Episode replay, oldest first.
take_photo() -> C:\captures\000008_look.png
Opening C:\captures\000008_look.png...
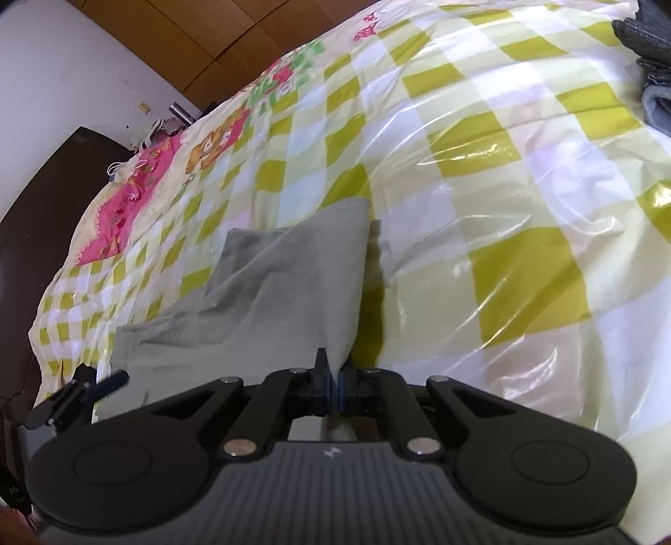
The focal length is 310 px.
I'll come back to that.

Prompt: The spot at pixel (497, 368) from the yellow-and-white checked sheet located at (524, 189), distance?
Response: Roughly 10.6 centimeters.

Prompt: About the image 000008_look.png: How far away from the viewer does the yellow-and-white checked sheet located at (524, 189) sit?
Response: Looks like 15.2 centimeters.

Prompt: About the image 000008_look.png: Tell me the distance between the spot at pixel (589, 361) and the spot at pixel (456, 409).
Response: I'd say 8.0 centimeters.

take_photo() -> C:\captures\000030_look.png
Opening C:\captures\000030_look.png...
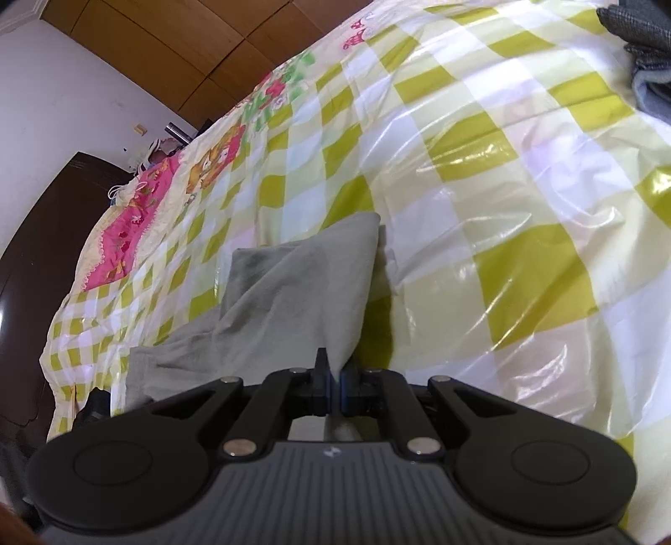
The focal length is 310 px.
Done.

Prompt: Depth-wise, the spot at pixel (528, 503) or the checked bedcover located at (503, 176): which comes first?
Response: The spot at pixel (528, 503), I think.

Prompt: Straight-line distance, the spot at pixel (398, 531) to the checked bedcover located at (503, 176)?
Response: I get 19.1 centimeters.

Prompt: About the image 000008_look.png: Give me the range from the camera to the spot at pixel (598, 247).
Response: Roughly 11.1 centimeters.

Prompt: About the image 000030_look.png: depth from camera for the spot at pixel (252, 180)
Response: I'd say 43.5 centimeters.

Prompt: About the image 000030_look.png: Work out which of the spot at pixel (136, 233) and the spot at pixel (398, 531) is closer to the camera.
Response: The spot at pixel (398, 531) is the nearer one.

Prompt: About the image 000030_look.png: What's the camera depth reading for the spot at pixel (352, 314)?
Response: About 16.2 centimeters.

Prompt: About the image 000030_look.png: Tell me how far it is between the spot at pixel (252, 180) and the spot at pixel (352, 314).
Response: 34.2 centimeters

